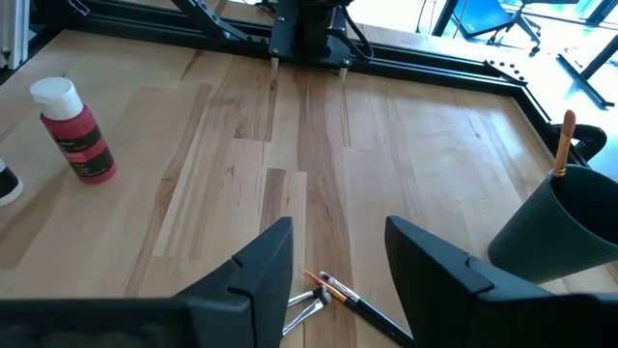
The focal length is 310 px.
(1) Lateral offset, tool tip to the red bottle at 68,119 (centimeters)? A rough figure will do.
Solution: left 21 centimeters
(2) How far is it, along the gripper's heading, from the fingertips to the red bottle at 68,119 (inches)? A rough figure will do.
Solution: around 6 inches
